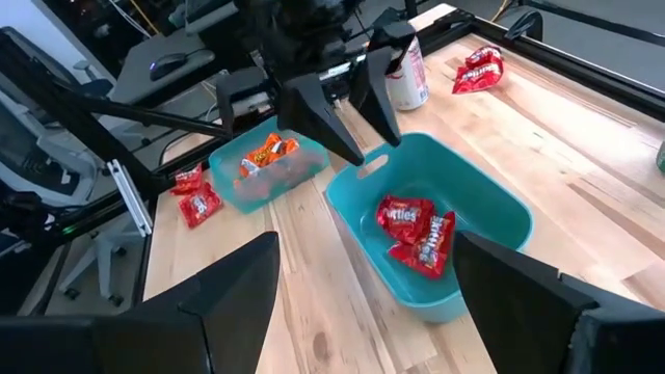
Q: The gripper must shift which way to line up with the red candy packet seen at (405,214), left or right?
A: right
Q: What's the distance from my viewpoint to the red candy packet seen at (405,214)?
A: 42.2 cm
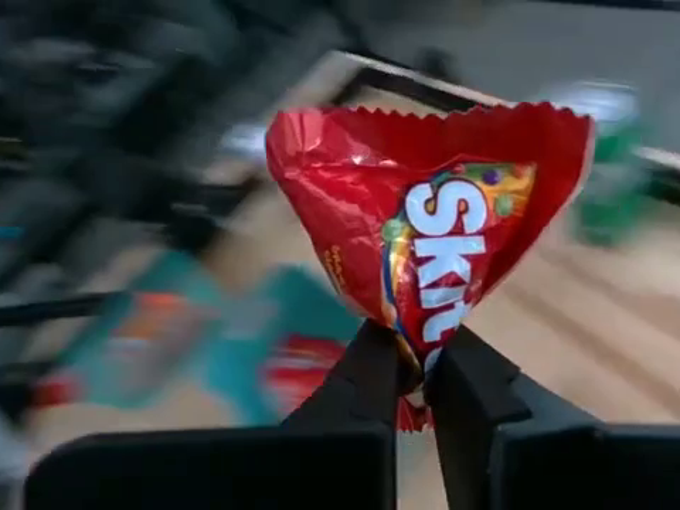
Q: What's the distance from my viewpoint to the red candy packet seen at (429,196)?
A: 9.3 cm
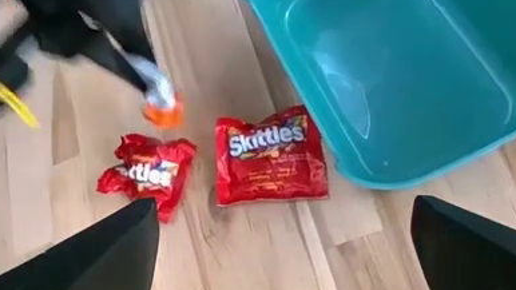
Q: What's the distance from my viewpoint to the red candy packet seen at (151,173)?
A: 34.5 cm
